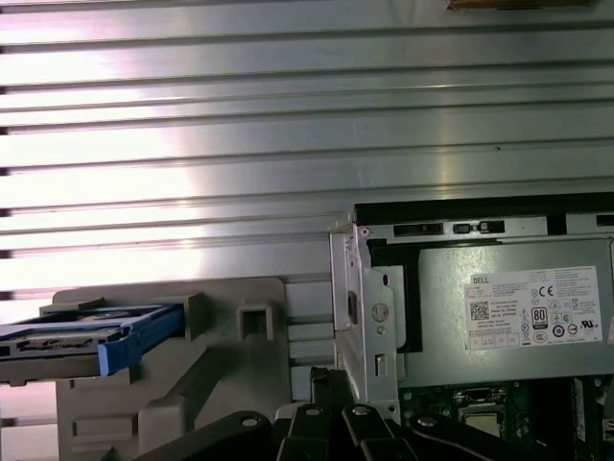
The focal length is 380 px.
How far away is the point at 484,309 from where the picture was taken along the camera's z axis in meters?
0.210

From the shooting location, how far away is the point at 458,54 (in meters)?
0.376

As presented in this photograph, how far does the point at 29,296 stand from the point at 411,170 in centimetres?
38.8

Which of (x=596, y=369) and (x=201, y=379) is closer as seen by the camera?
(x=596, y=369)

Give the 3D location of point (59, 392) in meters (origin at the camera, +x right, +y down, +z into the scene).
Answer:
(-0.230, 0.146, 0.348)

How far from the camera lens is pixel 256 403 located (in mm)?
354

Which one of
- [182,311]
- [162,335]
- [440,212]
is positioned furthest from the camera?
[182,311]

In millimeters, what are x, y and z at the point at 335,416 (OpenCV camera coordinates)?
(9, 57, 119)

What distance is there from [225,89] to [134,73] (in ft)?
0.297

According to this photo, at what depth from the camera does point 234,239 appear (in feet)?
1.198

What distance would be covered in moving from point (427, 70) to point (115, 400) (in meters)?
0.435

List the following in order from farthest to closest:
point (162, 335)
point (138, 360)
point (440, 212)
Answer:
point (162, 335) → point (138, 360) → point (440, 212)

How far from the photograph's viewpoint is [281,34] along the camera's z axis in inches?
14.64

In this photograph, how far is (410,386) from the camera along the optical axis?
207 mm

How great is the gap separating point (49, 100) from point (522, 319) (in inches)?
17.35

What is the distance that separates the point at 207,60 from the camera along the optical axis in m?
0.370

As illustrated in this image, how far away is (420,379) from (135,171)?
12.25 inches

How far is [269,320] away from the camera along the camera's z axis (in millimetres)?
320

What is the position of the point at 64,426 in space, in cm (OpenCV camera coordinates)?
(-22.4, 17.7, 34.6)

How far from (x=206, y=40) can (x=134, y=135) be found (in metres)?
0.117

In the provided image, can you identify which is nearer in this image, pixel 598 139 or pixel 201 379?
pixel 201 379

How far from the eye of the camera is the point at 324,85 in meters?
0.372

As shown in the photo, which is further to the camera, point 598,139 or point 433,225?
point 598,139
